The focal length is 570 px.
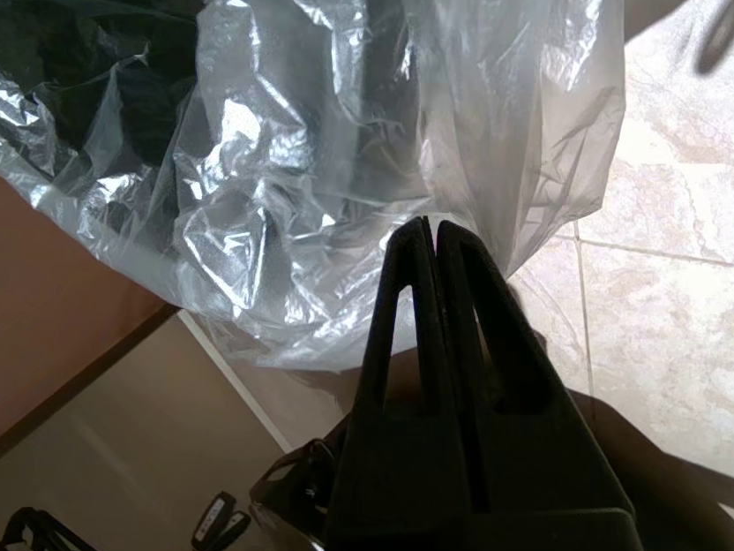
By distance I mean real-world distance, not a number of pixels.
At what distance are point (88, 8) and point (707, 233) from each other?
0.374 metres

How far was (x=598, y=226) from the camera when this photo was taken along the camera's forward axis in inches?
16.48

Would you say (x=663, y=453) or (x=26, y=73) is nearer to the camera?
(x=26, y=73)

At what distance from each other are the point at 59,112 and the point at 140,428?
3.341ft

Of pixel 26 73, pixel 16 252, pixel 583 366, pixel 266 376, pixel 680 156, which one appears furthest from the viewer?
pixel 266 376

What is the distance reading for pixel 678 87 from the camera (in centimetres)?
32.0

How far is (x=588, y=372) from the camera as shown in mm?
528

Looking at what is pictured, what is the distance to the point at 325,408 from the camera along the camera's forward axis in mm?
1025

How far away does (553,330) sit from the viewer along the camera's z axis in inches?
20.59

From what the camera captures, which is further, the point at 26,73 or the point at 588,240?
the point at 588,240

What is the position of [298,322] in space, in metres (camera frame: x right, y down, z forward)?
(-0.020, 0.013, 0.165)

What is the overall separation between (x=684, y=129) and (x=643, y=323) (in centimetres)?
17.5

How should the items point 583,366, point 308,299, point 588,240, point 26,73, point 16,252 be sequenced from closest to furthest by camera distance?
point 308,299, point 26,73, point 588,240, point 583,366, point 16,252

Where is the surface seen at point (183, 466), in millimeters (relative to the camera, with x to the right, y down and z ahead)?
(-381, 398, 1211)

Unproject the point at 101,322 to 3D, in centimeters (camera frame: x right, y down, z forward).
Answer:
(-37.8, 6.7, 83.0)

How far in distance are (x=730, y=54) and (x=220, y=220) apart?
0.289m

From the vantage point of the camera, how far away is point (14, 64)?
0.729ft

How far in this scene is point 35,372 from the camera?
2.540ft

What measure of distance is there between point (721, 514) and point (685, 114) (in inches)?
16.46

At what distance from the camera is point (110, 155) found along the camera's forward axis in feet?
0.731

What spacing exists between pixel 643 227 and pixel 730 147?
0.275 ft

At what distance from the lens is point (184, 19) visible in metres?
0.237

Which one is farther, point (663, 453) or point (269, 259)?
point (663, 453)
